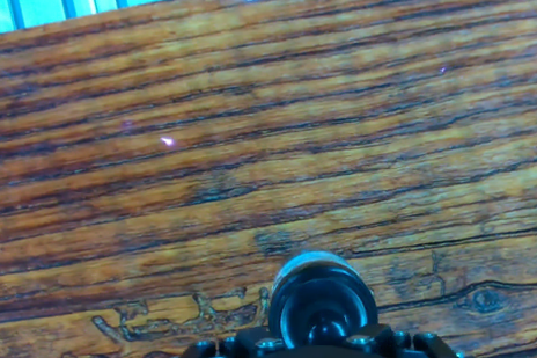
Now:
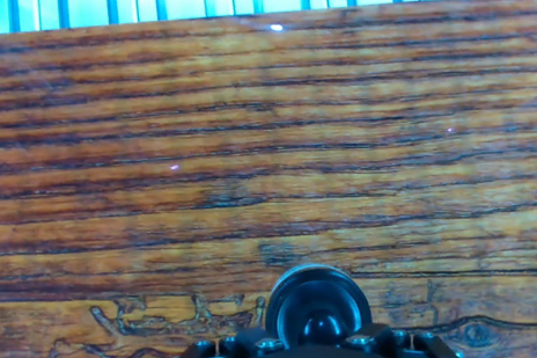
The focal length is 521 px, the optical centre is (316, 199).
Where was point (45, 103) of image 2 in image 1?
[12, 113]
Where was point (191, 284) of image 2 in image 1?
[190, 283]
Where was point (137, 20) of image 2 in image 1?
[95, 11]
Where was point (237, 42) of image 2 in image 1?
[205, 22]
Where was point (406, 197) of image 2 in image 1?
[402, 168]
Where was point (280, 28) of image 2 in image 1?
[250, 0]
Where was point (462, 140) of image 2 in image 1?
[454, 102]
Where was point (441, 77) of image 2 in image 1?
[426, 35]
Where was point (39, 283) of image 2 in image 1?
[37, 299]
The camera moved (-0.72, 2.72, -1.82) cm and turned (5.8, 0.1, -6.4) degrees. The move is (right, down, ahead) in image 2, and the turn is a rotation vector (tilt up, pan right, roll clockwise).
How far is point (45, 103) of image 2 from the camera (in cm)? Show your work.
Match in image 1: (12, 113)
Lens distortion: small
Corrected for the turn = (12, 113) rotated by (-5.8, -0.1, 6.4) degrees = (24, 134)
Disparity in y = 134 - 103 = 31 px
Pixels from centre = 134 - 199 = -65 px
Depth = (focal length * move down - pixels from centre * move ahead) / disparity = (521 * 2.72 - (-65) * (-1.82)) / 31 = (1417.12 - 118.3) / 31 = 1298.82 / 31 = 41.9 cm
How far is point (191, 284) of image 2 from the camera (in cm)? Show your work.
Match in image 1: (190, 283)
Lens distortion: small
Corrected for the turn = (190, 283) rotated by (-5.8, -0.1, 6.4) degrees = (175, 323)
Disparity in y = 323 - 284 = 39 px
Pixels from centre = 323 - 199 = 124 px
Depth = (focal length * move down - pixels from centre * move ahead) / disparity = (521 * 2.72 - 124 * (-1.82)) / 39 = (1417.12 - (-225.68)) / 39 = 1642.8 / 39 = 42.1 cm
